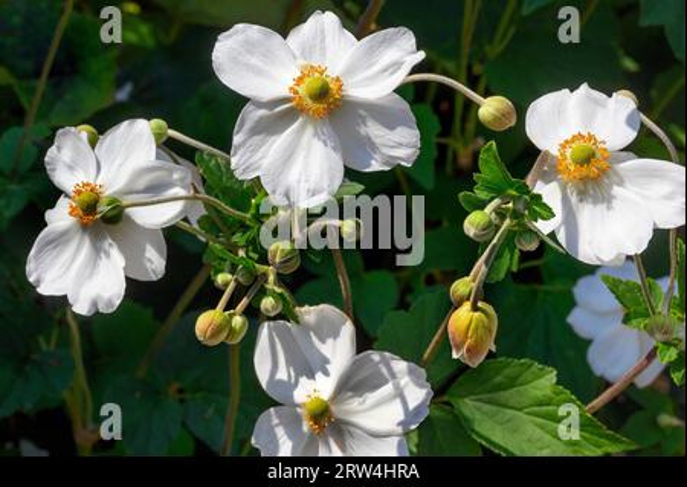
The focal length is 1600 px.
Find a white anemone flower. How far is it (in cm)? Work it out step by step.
Position in the image: (318, 104)
Edges: (229, 87), (408, 106)
Size in the image = √((408 - 229)² + (106 - 87)²) = 180 px
True size ≈ 6.5 cm
Depth = focal length × true size / size in the image = 1600 × 6.5 / 180 = 57.8 cm
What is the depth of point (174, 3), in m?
0.843
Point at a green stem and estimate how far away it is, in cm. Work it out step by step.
Position in the image: (190, 199)
Edges: (124, 202), (249, 216)
Size in the image = √((249 - 124)² + (216 - 202)²) = 126 px
True size ≈ 4.5 cm
Depth = focal length × true size / size in the image = 1600 × 4.5 / 126 = 57.1 cm
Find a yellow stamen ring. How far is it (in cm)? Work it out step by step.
Position in the image: (316, 92)
Edges: (301, 67), (333, 110)
Size in the image = √((333 - 301)² + (110 - 67)²) = 54 px
True size ≈ 1.9 cm
Depth = focal length × true size / size in the image = 1600 × 1.9 / 54 = 56.3 cm
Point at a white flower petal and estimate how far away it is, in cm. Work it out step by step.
Position in the image: (582, 118)
Edges: (525, 119), (638, 118)
Size in the image = √((638 - 525)² + (119 - 118)²) = 113 px
True size ≈ 4.1 cm
Depth = focal length × true size / size in the image = 1600 × 4.1 / 113 = 58.1 cm
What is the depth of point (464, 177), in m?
0.793
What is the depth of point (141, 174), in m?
0.583
